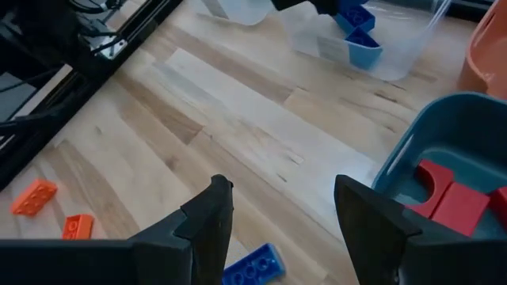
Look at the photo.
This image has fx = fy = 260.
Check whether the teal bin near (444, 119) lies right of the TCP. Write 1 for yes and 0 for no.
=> 1
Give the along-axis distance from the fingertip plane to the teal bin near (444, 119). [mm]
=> 142 millimeters
